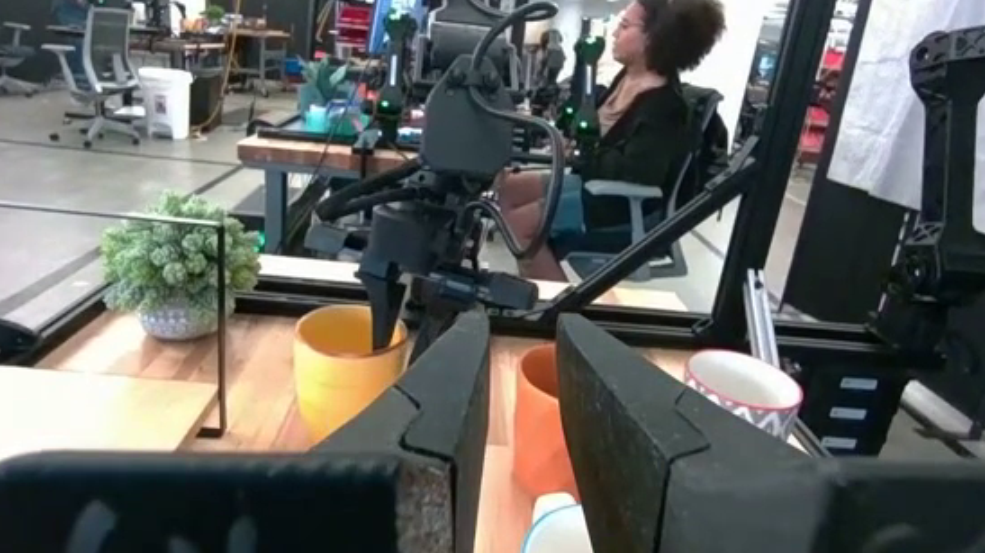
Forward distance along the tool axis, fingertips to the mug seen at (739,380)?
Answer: 29.3 cm.
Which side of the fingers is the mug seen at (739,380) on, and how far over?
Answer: Right: 19.3 cm.
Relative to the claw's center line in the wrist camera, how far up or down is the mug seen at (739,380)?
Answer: Down: 20.3 cm.
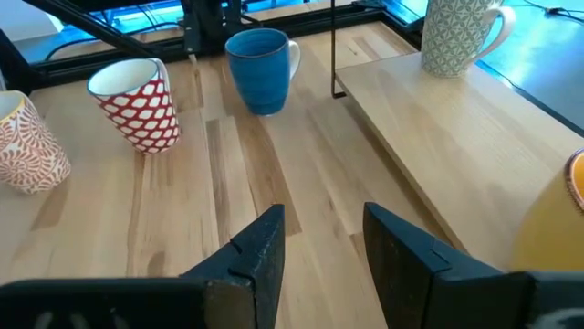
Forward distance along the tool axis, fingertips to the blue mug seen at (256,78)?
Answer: 31.6 cm.
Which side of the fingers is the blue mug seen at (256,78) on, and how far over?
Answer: Left: 6.6 cm.
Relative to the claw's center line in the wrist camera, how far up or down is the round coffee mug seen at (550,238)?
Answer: Down: 4.7 cm.
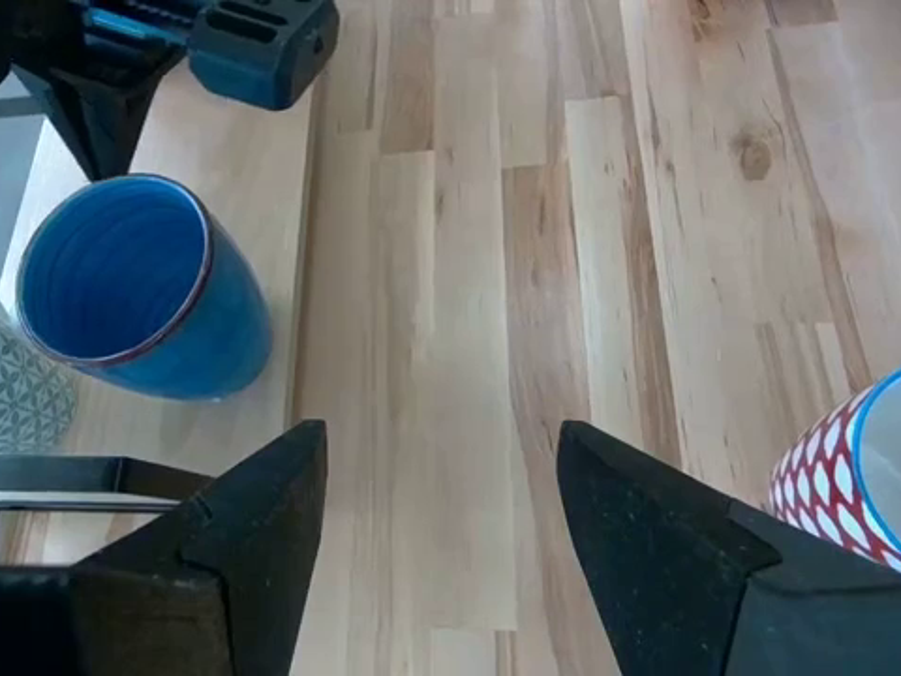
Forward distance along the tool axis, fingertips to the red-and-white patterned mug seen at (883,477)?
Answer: 15.6 cm.
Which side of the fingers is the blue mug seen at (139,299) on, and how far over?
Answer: Left: 13.0 cm.
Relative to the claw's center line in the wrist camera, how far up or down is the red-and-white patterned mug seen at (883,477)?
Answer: Down: 10.5 cm.
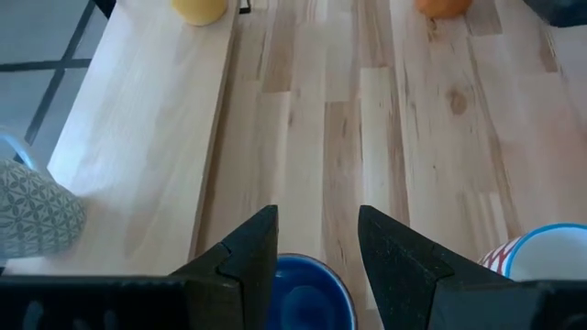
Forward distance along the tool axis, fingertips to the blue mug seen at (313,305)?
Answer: 11.1 cm.
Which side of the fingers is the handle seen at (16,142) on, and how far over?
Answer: Left: 27.3 cm.
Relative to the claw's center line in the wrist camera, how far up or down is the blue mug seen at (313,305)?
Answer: Down: 15.2 cm.
